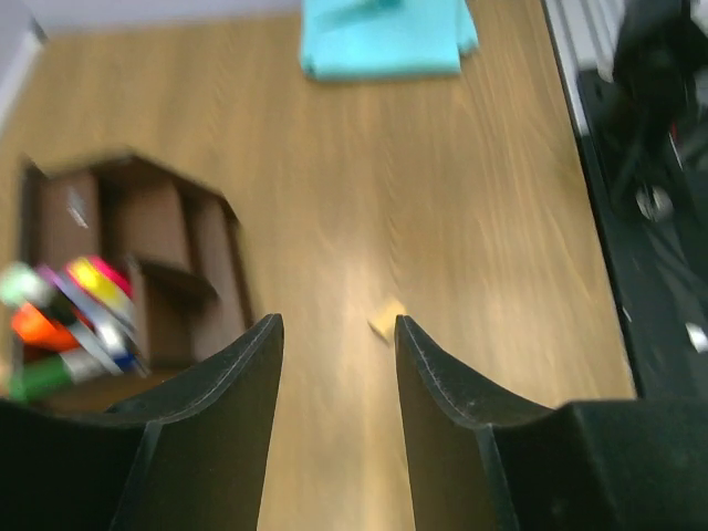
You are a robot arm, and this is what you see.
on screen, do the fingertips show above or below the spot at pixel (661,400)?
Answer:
Above.
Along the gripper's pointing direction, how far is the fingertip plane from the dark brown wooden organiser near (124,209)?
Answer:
Around 186 millimeters.
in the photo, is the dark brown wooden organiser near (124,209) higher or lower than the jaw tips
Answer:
Higher.
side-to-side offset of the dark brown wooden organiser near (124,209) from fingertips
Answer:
186 millimeters left.
